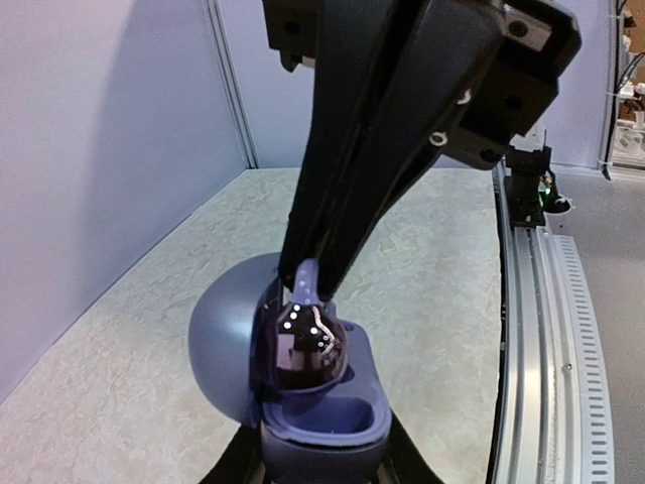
Is the glossy dark purple earbud at (x=307, y=345) more distant from the camera than 40 millimeters?
Answer:
yes
Checking: how far is the purple charging case at (x=325, y=432) from my camera right now? Reply in plain English.
Answer:
Approximately 60 millimeters.
Pixel (x=334, y=221) vs pixel (x=588, y=182), which is nearer the lens? Reply in plain English.
Answer:
That would be pixel (x=334, y=221).
nearer the camera? pixel (x=552, y=454) or pixel (x=590, y=173)
Reply in plain English.
Answer:
Pixel (x=552, y=454) is nearer.
Say the depth of pixel (x=282, y=210). Reply in plain English.
Answer:
About 752 millimeters.
